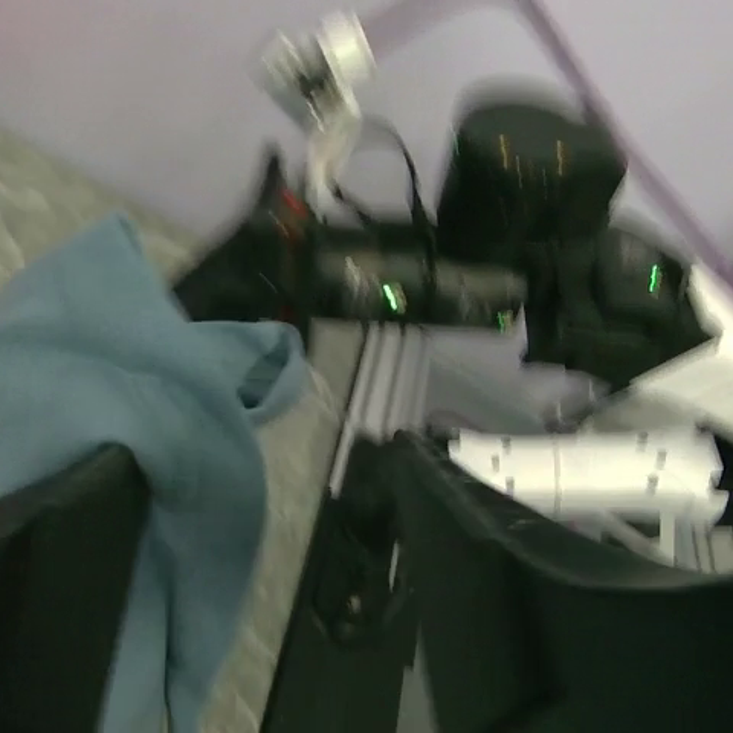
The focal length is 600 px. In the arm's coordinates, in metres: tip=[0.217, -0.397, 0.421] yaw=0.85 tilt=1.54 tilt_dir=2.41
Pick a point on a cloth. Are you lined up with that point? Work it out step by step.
Cloth: pixel (90, 359)
Where the gripper would land if lowered straight down: (76, 693)
Offset right in the image ≈ -0.047 m, ignoring height (the point only appears right of the landing spot because of the viewpoint)
Offset up in the image ≈ 0.011 m
Image right, in the arm's axes = (cos(yaw), sin(yaw)) = (cos(0.85), sin(0.85)) = (0.660, 0.751)
Image up, in the arm's axes = (-sin(yaw), cos(yaw)) = (-0.751, 0.660)
Move = offset right × image right + offset up × image up = -0.047 × (0.660, 0.751) + 0.011 × (-0.751, 0.660) = (-0.039, -0.028) m
New position = tip + move = (0.217, -0.397) + (-0.039, -0.028) = (0.178, -0.425) m
Distance to move = √((-0.039)² + (-0.028)²) = 0.048 m
Lined up (within 0.02 m)? 0.048 ≥ 0.02, so no
